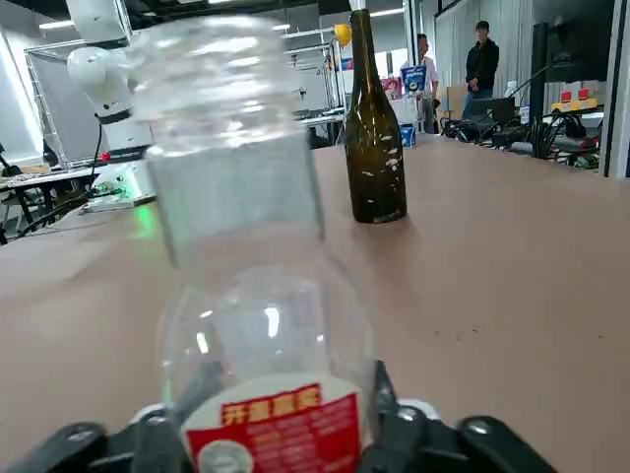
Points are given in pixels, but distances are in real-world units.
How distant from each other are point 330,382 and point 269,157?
2.22 inches

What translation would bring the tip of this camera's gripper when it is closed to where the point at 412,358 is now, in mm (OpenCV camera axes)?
(78, 32, 119)

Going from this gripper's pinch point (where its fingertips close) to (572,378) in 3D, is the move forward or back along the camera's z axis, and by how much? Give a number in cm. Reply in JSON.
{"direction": "forward", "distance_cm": 7.9}

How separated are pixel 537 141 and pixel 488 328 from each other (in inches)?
30.47

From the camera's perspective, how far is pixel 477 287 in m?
0.356

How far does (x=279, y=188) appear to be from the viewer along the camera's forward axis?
0.317ft

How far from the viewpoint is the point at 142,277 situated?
505 millimetres

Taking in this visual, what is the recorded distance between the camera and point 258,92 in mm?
91

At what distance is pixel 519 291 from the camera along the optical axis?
13.35 inches

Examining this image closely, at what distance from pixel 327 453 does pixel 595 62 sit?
52.35 inches

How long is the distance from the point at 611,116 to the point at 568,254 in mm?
322

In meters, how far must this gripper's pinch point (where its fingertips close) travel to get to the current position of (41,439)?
0.211

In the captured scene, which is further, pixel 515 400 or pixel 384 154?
pixel 384 154

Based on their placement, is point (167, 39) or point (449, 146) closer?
point (167, 39)

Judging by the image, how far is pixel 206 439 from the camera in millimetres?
85

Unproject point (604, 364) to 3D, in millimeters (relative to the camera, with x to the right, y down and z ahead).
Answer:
(185, 81, 242)

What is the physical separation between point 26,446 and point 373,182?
0.468 metres

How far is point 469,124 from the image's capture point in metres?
1.336

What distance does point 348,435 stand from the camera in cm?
9.2

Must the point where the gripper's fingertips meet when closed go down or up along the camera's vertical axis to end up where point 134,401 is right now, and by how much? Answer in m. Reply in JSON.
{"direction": "down", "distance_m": 0.063}

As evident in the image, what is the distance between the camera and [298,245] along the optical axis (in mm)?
100

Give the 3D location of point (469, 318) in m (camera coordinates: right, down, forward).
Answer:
(0.125, 0.066, 0.310)

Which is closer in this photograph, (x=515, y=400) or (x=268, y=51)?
(x=268, y=51)

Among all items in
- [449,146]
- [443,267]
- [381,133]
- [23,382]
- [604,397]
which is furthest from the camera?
[449,146]

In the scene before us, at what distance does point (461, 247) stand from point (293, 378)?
40.1cm

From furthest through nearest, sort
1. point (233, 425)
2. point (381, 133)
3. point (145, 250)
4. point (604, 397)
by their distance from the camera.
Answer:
point (145, 250), point (381, 133), point (604, 397), point (233, 425)

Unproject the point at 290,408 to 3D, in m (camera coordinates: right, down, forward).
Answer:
(-0.006, 0.039, 0.087)
